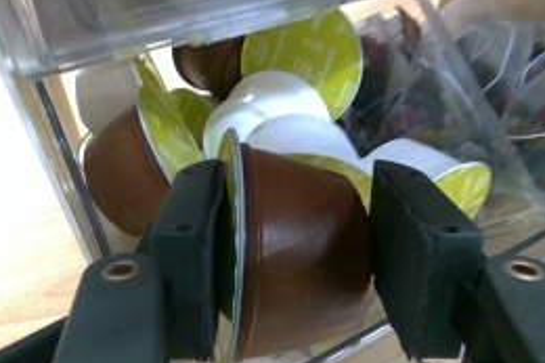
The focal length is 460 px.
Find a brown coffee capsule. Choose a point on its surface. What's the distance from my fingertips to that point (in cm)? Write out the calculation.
Where the fingertips would meet: pixel (308, 213), depth ≈ 11.2 cm
Brown coffee capsule: pixel (307, 265), depth ≈ 9.2 cm
Ahead = object depth - fingertip depth = 9.2 - 11.2 = -2.0 cm
Right of the fingertips ≈ -0.2 cm
Down from the fingertips ≈ 1.0 cm
Straight-line distance = sqrt(ahead^2 + right^2 + down^2) = sqrt((-2.0)^2 + (-0.2)^2 + 1.0^2) = 2.2 cm
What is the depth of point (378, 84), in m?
0.186
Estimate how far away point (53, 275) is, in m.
0.211
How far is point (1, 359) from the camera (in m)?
0.065
